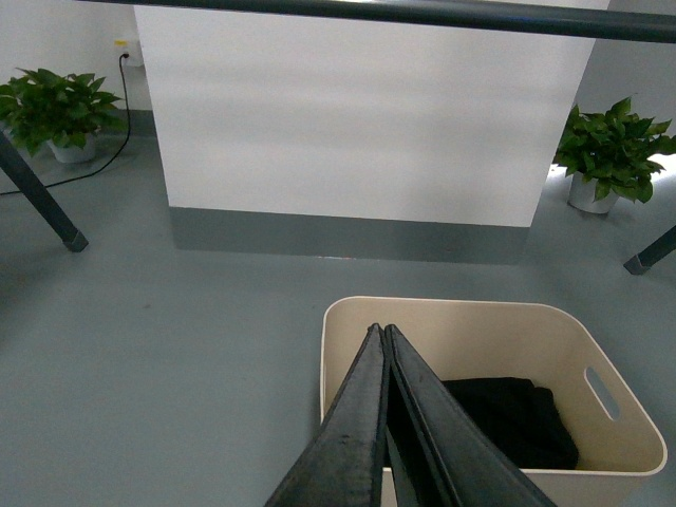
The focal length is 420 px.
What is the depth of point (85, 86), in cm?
141.1
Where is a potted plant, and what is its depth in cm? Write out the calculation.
Location: (48, 108)
Opposite edges: (56, 156), (65, 77)
Size in pixels = √((65 − 56)² + (156 − 77)²) = 80 px
Real size ≈ 26.5 cm
Depth = focal length × real size / size in pixels = 420 × 26.5 / 80 = 139.1 cm
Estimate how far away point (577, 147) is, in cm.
136.2
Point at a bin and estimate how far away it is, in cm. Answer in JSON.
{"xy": [466, 338], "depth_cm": 63.3}
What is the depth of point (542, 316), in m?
0.609
